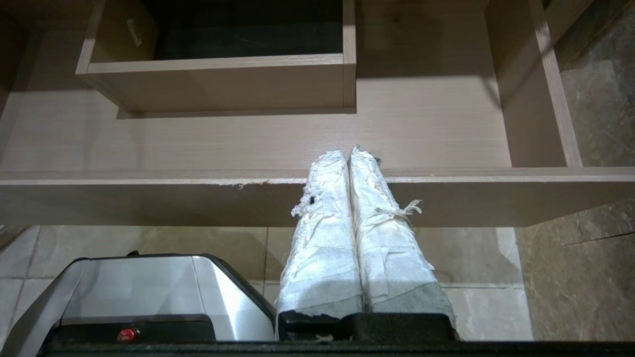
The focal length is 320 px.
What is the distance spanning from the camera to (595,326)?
492 mm

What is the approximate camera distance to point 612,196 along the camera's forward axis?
1.091 feet

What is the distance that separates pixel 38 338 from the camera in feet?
1.616

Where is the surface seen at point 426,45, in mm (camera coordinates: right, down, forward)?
(199, -246, 582)

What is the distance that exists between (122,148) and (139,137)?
3.5 cm

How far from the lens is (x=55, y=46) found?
645 millimetres

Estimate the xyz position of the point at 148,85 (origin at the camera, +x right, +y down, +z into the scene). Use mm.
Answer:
(-269, -150, 504)

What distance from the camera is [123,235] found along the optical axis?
778mm

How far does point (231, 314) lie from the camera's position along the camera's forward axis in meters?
0.490

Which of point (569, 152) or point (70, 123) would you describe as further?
point (70, 123)

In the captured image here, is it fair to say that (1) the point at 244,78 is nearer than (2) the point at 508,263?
Yes

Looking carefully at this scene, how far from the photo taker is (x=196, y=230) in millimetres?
777

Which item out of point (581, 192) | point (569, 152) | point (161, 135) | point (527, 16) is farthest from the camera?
point (161, 135)

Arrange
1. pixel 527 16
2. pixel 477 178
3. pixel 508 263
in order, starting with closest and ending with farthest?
pixel 477 178, pixel 527 16, pixel 508 263

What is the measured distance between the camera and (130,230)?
2.557 feet

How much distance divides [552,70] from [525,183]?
0.788 ft

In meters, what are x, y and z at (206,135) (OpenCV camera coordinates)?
(-0.196, -0.079, 0.561)

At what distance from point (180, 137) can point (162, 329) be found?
0.313 metres

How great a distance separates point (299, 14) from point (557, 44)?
1.617 feet

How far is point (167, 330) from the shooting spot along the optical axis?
18.84 inches

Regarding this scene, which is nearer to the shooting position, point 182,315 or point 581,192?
point 581,192

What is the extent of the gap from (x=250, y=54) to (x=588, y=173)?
0.593 m

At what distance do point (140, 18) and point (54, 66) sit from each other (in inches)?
8.03
